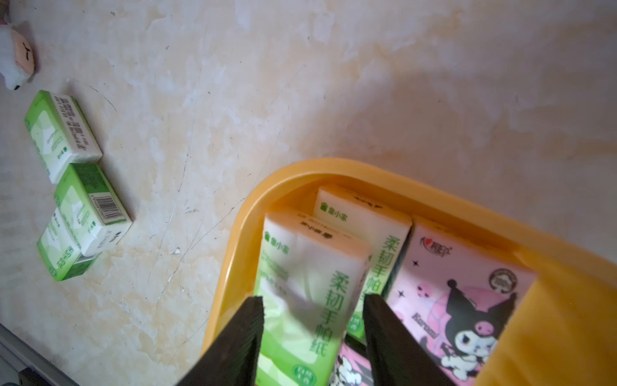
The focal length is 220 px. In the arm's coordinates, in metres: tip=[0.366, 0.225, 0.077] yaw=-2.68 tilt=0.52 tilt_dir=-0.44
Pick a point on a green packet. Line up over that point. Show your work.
Green packet: pixel (300, 284)
Going straight down, the gripper lands at: (310, 311)
Error right in the image ≈ -0.005 m
Error up in the image ≈ 0.012 m
Image right, in the arm's axes = (cos(yaw), sin(yaw)) = (cos(-2.68), sin(-2.68)) = (-0.895, -0.445)
Image up, in the arm's axes = (-sin(yaw), cos(yaw)) = (0.445, -0.895)
Move = error right · image right + error up · image up = -0.005 · (-0.895, -0.445) + 0.012 · (0.445, -0.895) = (0.010, -0.009) m
Goal = tip + move = (0.366, 0.225) + (0.010, -0.009) = (0.376, 0.216) m
Distance to move = √(0.010² + (-0.009)²) = 0.013 m
Lined up to begin with (within 0.02 m)? 0.013 < 0.02, so yes
